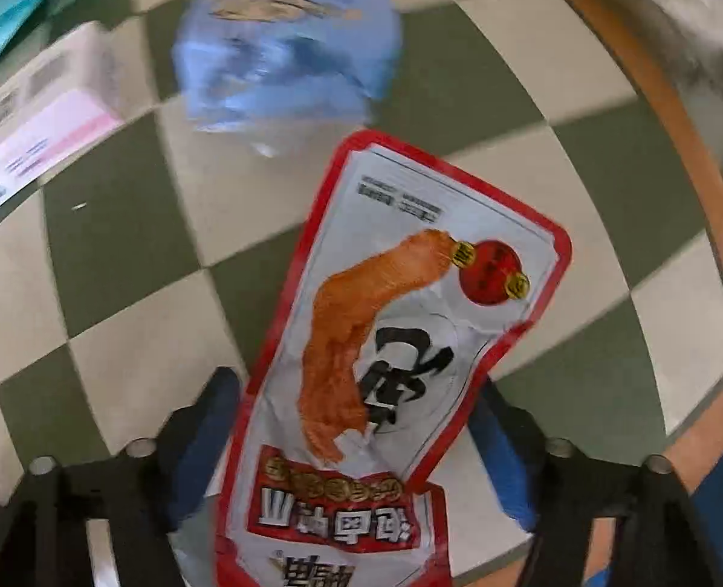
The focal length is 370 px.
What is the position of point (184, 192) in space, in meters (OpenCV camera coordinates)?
(-0.065, -0.037, 0.122)

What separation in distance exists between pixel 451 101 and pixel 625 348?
11.9 cm

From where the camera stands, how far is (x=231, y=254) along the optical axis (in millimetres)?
121

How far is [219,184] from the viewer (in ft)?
0.403

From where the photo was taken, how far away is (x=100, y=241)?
12.1cm

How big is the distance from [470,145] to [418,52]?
0.047 metres

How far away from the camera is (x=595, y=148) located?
12.6 centimetres

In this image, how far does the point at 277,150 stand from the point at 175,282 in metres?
0.059

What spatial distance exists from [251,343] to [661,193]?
18.5cm

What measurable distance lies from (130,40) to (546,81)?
7.93 inches

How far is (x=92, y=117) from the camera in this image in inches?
4.63

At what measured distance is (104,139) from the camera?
0.407 ft

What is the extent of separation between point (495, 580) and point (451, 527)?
0.128ft

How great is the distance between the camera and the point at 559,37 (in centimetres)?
13.1

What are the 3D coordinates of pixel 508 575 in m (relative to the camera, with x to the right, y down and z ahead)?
(0.062, 0.118, 0.113)

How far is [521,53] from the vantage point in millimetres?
129

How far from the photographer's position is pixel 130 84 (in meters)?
0.126

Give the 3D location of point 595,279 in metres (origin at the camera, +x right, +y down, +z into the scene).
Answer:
(0.089, -0.004, 0.122)
